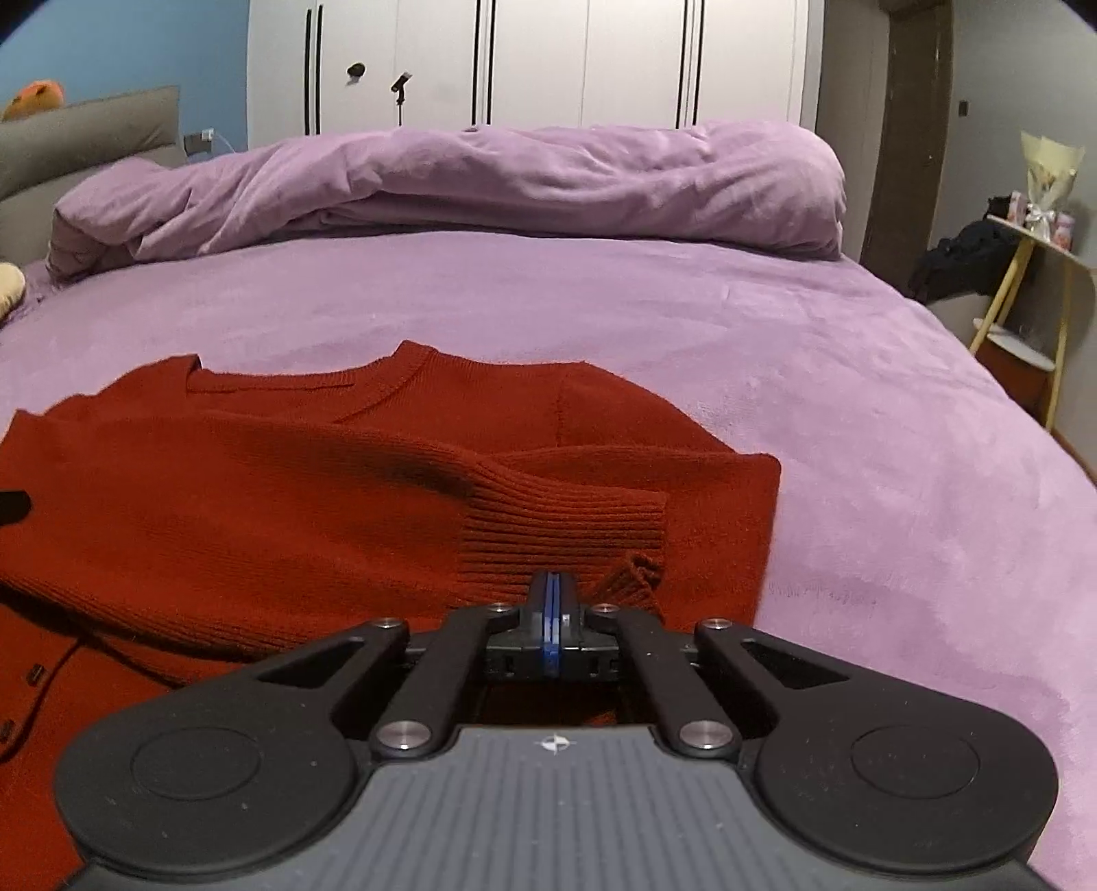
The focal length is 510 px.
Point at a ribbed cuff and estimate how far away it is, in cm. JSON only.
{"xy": [527, 524], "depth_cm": 16.9}
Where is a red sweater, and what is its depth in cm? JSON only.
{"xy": [211, 521], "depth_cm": 16.4}
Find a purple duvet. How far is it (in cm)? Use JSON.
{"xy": [934, 539], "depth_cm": 17.4}
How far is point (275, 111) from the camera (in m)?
1.669
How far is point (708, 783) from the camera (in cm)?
4.7
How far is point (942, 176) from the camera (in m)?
1.867
